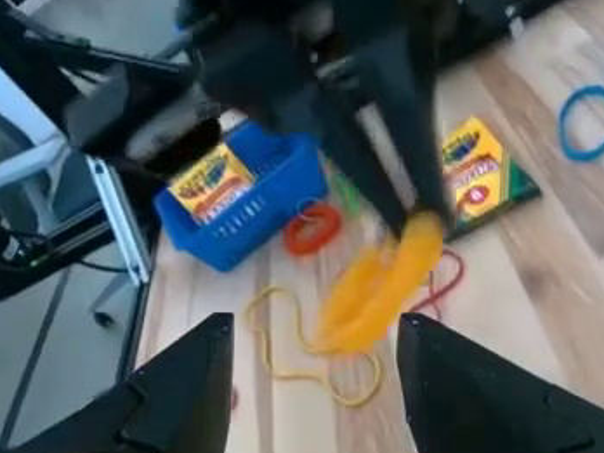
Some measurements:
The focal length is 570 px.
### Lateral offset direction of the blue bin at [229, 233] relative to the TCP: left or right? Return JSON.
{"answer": "left"}

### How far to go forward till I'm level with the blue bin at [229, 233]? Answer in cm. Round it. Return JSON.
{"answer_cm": 36}

